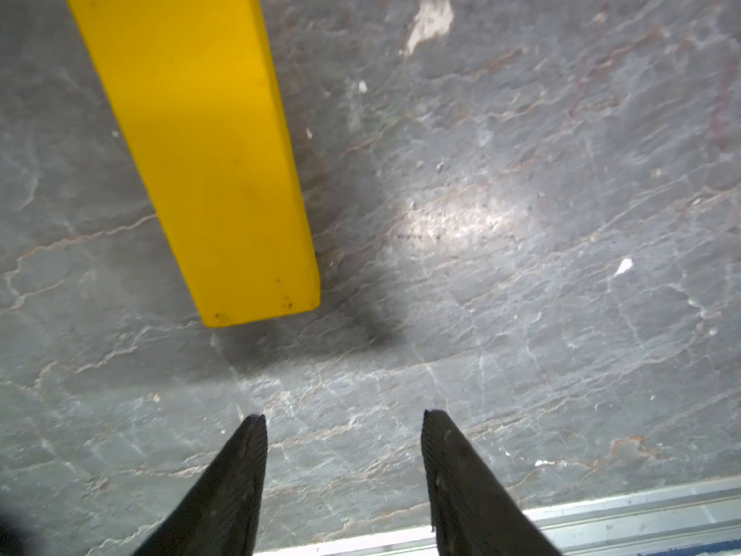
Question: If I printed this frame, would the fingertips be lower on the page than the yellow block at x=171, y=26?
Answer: Yep.

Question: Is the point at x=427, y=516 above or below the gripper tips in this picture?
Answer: Below.

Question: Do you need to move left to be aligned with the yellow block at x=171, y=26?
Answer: Yep.

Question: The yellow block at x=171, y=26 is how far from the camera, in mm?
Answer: 57

